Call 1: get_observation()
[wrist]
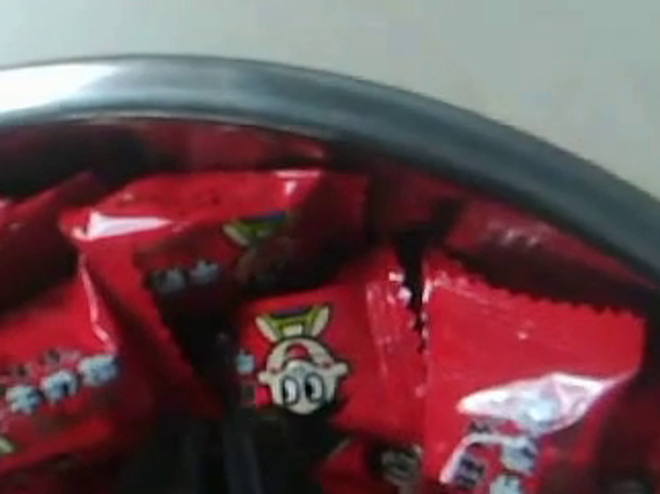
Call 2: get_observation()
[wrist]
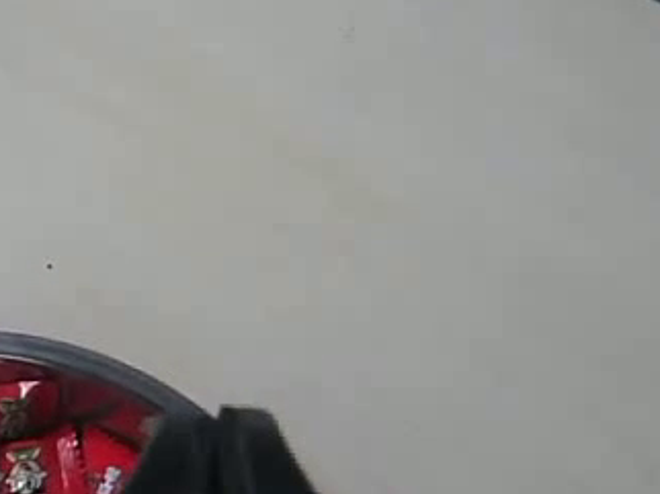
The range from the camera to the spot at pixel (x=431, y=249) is 38.3 cm.
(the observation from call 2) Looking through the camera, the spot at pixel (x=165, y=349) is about 34.7 cm away.
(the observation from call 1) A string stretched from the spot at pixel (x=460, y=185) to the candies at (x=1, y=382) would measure 6.1 cm.
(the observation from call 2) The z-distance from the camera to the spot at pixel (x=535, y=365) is 36.7 cm.
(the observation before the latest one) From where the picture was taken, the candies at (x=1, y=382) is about 12.2 cm away.
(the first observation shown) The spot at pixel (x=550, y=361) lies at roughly 12.4 cm from the camera.
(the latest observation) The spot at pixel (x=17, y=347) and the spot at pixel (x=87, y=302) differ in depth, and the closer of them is the spot at pixel (x=17, y=347).
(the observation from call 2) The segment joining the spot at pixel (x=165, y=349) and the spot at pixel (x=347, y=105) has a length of 12.9 cm.
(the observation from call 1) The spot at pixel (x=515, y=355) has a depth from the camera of 12.7 cm.
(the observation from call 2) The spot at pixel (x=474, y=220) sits 39.2 cm from the camera.
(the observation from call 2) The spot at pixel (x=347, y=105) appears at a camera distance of 41.0 cm.
